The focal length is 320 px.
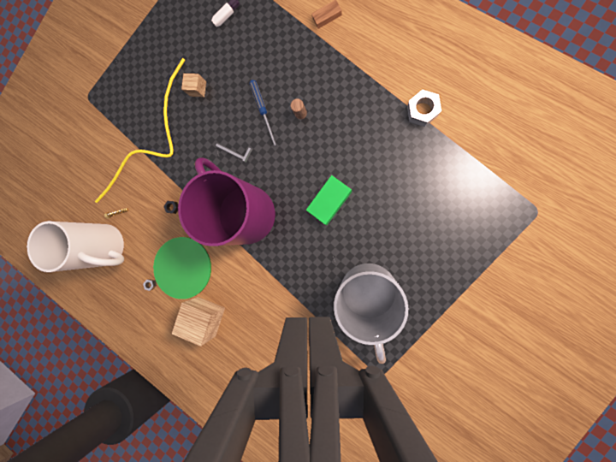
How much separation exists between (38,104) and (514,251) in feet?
2.630

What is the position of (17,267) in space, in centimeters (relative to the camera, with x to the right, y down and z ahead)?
(-51.1, 6.4, 56.8)

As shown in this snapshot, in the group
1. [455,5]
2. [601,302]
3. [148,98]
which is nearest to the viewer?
[601,302]

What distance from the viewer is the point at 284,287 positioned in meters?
0.486

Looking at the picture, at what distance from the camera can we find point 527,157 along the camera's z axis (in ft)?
1.421

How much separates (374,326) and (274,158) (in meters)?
0.280

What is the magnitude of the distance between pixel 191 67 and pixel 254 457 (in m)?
0.615

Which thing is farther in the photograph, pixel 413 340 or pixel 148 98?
pixel 148 98

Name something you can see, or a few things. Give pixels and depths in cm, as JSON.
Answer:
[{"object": "screwdriver", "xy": [260, 104], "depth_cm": 48.6}, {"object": "block", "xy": [328, 200], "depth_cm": 45.3}, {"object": "cylinder", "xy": [299, 109], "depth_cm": 45.4}, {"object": "mug", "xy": [370, 306], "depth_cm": 45.9}, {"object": "cube", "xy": [198, 321], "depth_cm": 45.7}, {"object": "hex key", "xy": [234, 153], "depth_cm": 49.6}]

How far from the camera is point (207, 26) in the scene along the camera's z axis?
1.690ft

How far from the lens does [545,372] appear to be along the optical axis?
16.70 inches

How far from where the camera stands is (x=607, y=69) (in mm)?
1003

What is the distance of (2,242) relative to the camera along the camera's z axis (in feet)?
1.884

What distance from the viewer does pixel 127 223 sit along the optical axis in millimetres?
533

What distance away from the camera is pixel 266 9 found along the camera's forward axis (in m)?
0.499

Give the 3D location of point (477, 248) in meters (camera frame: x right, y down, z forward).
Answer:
(0.232, 0.024, 0.440)

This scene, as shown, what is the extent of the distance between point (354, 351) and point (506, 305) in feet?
0.704

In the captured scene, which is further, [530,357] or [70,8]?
[70,8]
